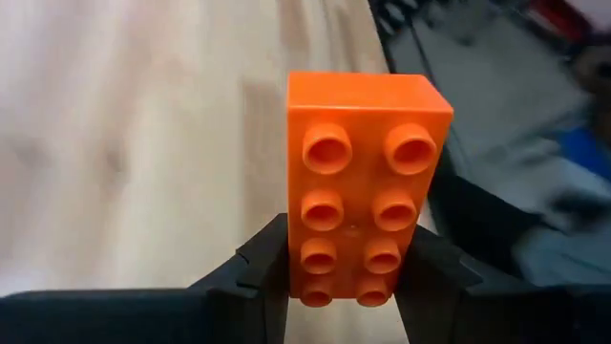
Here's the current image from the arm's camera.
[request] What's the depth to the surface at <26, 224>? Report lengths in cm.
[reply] 19.0 cm.
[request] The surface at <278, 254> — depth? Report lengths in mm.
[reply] 73 mm.
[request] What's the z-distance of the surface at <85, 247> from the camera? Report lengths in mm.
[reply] 199 mm.
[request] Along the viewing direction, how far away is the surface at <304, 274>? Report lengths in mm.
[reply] 89 mm.
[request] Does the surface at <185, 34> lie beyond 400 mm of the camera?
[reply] Nope.
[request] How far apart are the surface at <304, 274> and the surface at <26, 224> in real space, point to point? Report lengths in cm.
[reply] 20.2 cm.
